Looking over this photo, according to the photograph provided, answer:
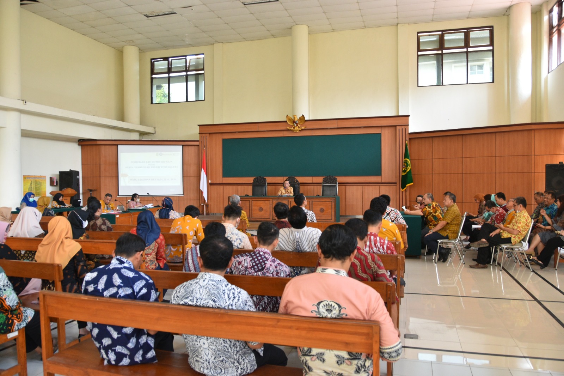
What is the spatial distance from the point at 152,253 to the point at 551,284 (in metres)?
4.67

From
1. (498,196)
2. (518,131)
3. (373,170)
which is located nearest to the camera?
(498,196)

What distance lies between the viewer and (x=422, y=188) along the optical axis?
1034 cm

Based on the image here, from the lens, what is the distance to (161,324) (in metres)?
1.70

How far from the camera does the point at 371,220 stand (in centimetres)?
318

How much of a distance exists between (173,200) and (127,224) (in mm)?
4656

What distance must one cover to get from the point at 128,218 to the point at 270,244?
5.64m

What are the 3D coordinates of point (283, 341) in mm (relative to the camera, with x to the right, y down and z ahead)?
(8, 615, 1540)

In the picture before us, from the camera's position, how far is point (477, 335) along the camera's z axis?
3.17 m

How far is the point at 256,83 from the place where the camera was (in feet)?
42.1

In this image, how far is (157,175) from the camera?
1196cm

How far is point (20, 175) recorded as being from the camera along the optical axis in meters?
9.43

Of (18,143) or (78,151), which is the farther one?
(78,151)

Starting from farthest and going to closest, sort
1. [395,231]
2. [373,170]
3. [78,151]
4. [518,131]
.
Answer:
[78,151], [373,170], [518,131], [395,231]

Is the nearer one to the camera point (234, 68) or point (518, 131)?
point (518, 131)

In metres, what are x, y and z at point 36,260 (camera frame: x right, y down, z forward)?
(-1.90, 0.56, 2.97)

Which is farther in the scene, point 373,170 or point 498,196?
point 373,170

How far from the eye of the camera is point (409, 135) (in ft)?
34.2

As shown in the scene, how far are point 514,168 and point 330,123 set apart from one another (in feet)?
14.8

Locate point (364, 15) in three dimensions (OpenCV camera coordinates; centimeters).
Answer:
(238, -499, 1109)

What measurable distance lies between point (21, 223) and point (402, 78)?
34.4 feet

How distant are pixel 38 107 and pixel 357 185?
8.44 meters

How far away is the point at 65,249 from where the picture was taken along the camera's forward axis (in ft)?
9.53
